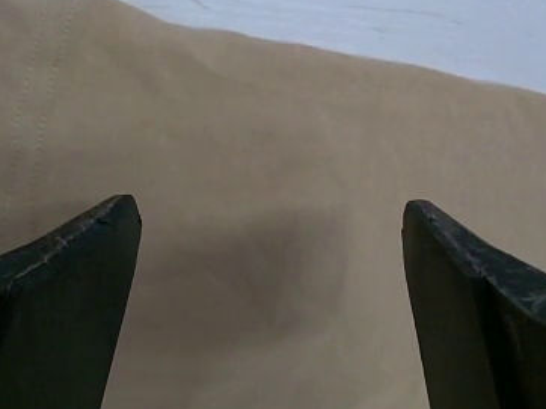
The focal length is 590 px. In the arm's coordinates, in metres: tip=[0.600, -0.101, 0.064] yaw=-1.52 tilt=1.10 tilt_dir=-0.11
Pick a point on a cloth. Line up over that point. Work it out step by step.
Cloth: at (267, 382)
Spot straight below the gripper: (235, 222)
Gap right in the image ≈ 0.011 m
Gap up in the image ≈ -0.050 m
Image right, in the arm's axes = (cos(yaw), sin(yaw)) = (cos(-1.52), sin(-1.52)) = (0.051, -0.999)
Image up, in the arm's axes = (-sin(yaw), cos(yaw)) = (0.999, 0.051)
Move = gap right · image right + gap up · image up = 0.011 · (0.051, -0.999) + (-0.050) · (0.999, 0.051) = (-0.049, -0.014) m
Goal = tip + move = (0.600, -0.101) + (-0.049, -0.014) = (0.551, -0.115) m
Length of the move = √((-0.049)² + (-0.014)²) = 0.051 m
Already lined up (within 0.02 m)? 0.051 ≥ 0.02, so no
